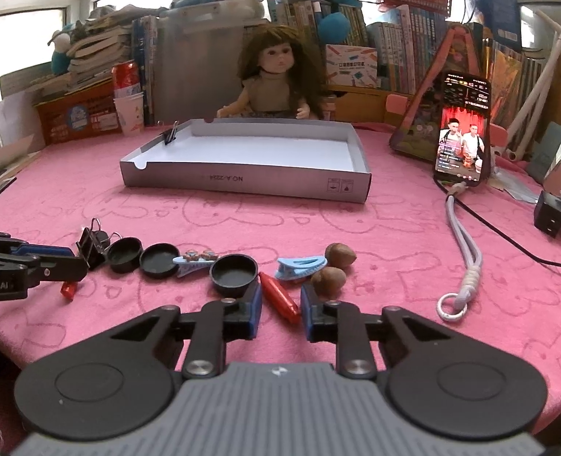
Depth estimate for the lid near column 234, row 274, please. A rough figure will do.
Relative to the camera, the lid near column 234, row 274 sits at a depth of 7 inches.

Depth estimate for the phone near column 462, row 131, please. A rough figure will do.
Relative to the camera, the phone near column 462, row 131 sits at a depth of 12 inches.

Depth estimate for the doll near column 278, row 86, please. A rough figure will do.
Relative to the camera, the doll near column 278, row 86 sits at a depth of 19 inches.

